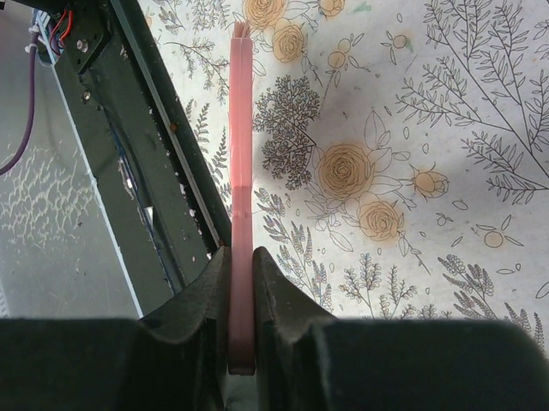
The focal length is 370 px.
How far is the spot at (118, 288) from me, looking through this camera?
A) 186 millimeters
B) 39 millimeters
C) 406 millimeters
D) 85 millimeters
C
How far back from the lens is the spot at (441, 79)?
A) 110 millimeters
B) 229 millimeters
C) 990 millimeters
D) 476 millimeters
B
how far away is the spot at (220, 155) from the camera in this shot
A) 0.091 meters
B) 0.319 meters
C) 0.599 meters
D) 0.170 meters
B
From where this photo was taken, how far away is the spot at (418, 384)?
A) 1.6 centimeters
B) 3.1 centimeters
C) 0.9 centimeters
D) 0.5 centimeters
B
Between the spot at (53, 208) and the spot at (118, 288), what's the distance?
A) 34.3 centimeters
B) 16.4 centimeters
B
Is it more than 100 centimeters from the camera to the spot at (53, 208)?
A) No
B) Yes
A
